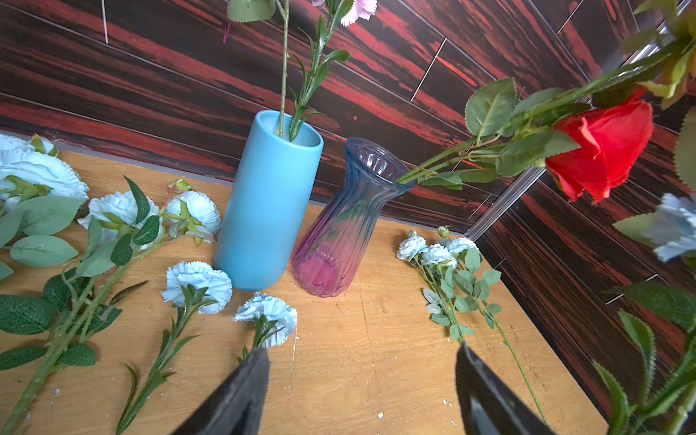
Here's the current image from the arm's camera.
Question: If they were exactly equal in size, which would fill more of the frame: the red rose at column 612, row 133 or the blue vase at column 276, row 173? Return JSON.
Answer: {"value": "the red rose"}

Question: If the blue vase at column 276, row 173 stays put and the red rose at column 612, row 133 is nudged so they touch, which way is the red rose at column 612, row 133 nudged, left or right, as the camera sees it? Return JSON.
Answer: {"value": "left"}

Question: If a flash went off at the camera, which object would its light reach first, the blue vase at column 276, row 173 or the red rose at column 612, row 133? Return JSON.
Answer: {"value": "the red rose"}

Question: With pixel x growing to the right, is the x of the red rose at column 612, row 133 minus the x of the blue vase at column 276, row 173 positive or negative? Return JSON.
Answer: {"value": "positive"}

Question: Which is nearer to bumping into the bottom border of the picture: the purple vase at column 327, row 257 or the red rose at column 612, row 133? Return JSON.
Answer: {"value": "the purple vase"}

